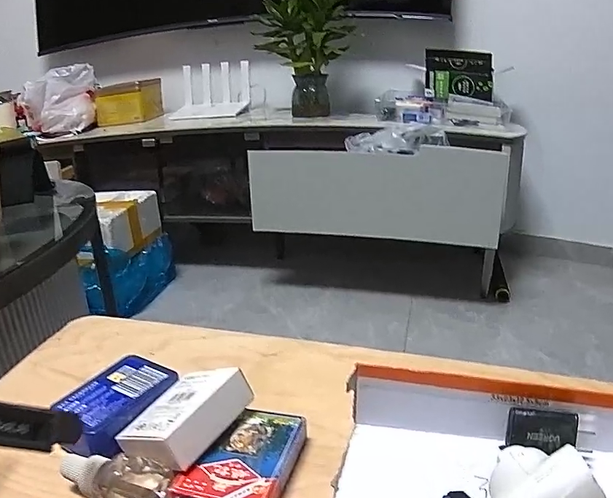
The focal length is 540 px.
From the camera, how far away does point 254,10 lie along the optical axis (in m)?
1.57

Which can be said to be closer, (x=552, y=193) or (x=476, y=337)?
(x=476, y=337)

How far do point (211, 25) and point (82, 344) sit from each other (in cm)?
140.1

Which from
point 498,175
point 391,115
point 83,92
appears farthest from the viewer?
point 83,92

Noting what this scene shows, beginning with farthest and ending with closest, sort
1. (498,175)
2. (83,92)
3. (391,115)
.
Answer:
(83,92)
(391,115)
(498,175)

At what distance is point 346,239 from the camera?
1.81 m

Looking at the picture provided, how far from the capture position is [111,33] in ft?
5.57

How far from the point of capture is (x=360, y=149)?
1.30 meters

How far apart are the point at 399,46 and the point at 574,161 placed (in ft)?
2.13

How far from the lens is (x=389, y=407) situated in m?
0.35

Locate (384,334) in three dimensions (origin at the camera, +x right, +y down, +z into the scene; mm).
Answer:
(183, 198, 1256)

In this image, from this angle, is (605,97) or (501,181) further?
(605,97)

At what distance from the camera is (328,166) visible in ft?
4.21

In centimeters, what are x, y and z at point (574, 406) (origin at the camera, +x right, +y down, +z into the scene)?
(17.8, 9.7, 31.6)

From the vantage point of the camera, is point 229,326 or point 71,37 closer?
point 229,326

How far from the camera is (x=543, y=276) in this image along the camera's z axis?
1.56 m

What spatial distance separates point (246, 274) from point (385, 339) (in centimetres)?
51.4

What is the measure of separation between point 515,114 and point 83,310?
1362 millimetres

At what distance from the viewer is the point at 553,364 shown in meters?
1.13

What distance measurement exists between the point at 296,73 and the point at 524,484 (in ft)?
4.51

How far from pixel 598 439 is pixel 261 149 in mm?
1228

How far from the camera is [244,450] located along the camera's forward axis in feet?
1.04

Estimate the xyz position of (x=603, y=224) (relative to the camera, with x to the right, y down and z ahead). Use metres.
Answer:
(0.967, -0.126, 1.608)
